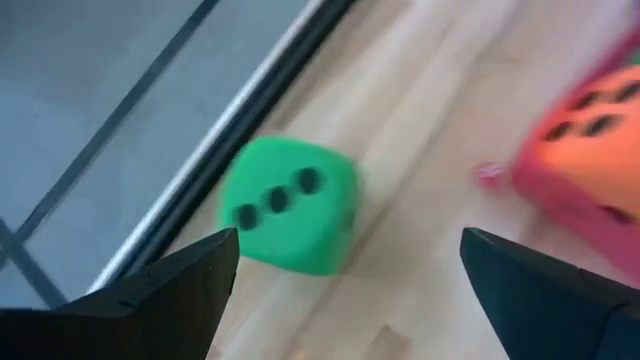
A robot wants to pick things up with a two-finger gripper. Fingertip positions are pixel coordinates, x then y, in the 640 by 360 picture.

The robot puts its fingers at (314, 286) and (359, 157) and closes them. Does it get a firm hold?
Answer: Yes

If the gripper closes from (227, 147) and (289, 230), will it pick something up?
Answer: No

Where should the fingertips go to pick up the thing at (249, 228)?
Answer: [[228, 230], [316, 140]]

